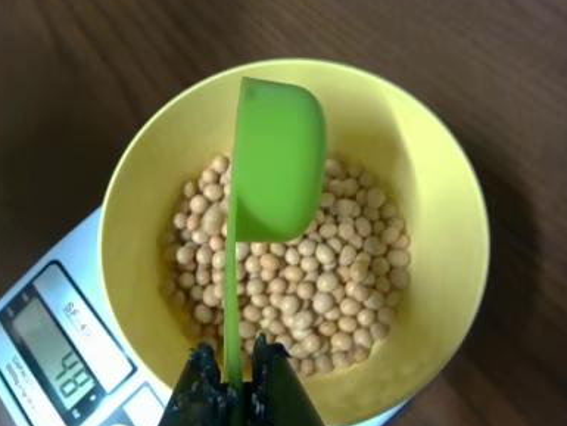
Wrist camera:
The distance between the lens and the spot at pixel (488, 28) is 0.265 m.
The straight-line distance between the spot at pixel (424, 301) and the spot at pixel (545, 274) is 0.088 m.
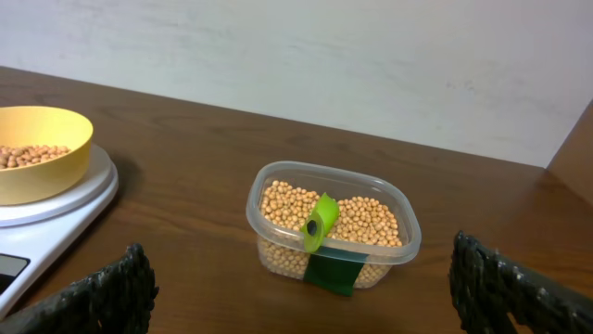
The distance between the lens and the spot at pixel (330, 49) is 0.550 m.
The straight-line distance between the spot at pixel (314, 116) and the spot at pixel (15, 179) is 0.477 m.
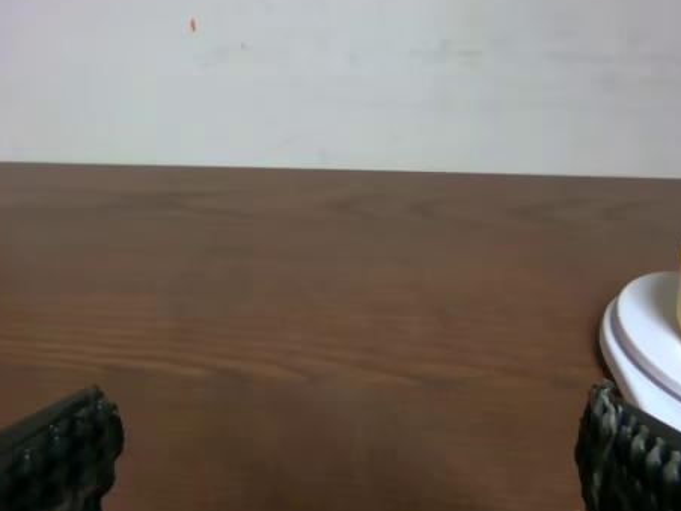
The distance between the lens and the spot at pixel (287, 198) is 0.531 m.
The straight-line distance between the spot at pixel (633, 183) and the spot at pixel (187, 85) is 0.541 m.
